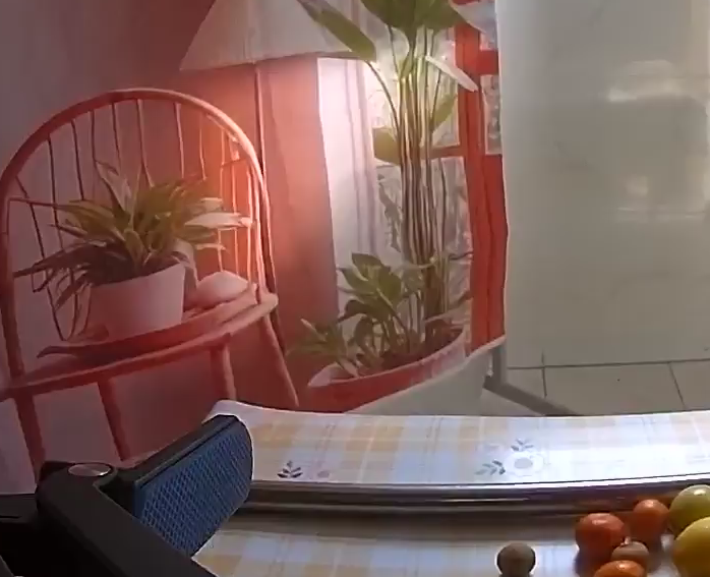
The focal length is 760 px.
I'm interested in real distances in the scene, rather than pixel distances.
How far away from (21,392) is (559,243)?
1.135 meters

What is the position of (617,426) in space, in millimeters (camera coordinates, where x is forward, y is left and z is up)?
(698, -251, -137)

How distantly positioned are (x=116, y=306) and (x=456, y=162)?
2.078 ft

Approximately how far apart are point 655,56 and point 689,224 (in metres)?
0.383

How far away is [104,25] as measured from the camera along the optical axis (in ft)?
2.956

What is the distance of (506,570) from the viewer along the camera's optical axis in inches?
20.85

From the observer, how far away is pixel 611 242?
1.595 m

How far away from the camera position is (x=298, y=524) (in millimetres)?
619

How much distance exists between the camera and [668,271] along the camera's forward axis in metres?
1.601

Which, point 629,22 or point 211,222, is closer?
point 211,222

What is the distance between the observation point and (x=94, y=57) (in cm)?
90.7

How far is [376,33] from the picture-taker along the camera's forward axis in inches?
45.13

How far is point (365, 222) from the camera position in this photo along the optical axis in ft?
4.051

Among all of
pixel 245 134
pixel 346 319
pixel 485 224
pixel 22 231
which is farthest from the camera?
pixel 485 224

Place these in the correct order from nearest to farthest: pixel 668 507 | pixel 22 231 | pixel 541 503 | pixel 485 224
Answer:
1. pixel 668 507
2. pixel 541 503
3. pixel 22 231
4. pixel 485 224

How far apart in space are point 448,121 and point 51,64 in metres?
0.679

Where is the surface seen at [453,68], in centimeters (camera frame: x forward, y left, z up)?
(125.1, -16.1, 37.3)

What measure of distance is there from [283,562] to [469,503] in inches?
6.19

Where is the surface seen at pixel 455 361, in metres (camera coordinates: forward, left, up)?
(1.414, -0.185, -0.137)

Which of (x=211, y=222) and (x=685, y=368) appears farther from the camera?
(x=685, y=368)

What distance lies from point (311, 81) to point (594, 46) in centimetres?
66.8

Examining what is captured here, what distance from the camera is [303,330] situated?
1.227 metres

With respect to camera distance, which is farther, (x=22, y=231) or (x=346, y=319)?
(x=346, y=319)
